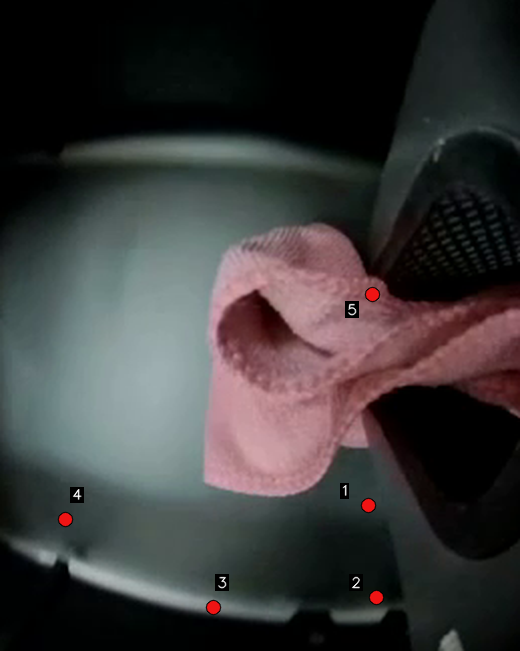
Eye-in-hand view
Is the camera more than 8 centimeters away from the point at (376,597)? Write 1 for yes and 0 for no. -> 1
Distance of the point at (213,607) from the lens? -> 16.3 centimeters
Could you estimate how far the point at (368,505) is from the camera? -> 17.0 centimeters
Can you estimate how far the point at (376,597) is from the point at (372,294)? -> 23.2 centimeters
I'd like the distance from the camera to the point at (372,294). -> 8.5 centimeters
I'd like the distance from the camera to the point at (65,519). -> 16.2 centimeters
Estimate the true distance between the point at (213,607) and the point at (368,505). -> 13.0 centimeters
